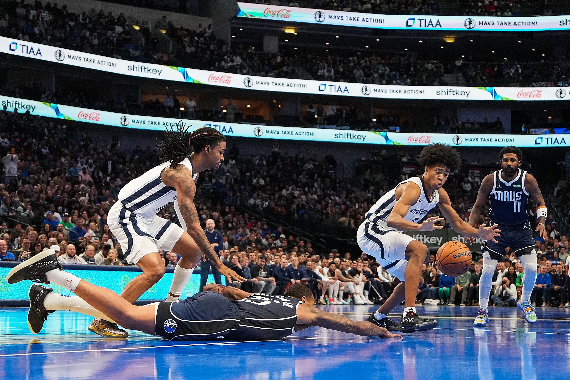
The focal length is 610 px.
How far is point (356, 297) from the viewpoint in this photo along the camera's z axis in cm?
1730

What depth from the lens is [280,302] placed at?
4.93 meters

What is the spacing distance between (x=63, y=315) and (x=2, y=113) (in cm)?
1518

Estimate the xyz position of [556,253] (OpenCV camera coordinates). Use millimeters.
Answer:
(8672, 2032, 19594)

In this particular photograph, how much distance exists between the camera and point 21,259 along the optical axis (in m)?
11.9

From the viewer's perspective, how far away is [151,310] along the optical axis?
14.8ft

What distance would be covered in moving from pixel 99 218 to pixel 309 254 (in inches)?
270

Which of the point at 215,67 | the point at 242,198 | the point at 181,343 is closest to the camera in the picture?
the point at 181,343

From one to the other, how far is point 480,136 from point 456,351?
3104cm

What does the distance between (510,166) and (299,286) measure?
357 cm

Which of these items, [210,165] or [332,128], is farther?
[332,128]

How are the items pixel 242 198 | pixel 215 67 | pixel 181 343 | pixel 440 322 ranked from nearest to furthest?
pixel 181 343
pixel 440 322
pixel 242 198
pixel 215 67

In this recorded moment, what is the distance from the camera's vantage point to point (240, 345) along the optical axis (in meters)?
4.67

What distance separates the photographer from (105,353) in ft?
13.4

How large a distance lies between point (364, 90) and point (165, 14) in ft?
38.9

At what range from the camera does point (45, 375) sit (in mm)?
3078

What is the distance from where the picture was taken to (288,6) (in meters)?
33.3

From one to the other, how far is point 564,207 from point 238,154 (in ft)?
51.4

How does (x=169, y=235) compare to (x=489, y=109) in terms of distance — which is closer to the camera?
(x=169, y=235)

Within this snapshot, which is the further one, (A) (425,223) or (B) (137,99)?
(B) (137,99)

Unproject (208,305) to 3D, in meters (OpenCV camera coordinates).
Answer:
(-0.57, 0.86, 4.57)

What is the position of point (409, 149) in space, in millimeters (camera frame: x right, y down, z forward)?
(7103, -2329, 35062)

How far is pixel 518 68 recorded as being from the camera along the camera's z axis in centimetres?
3447
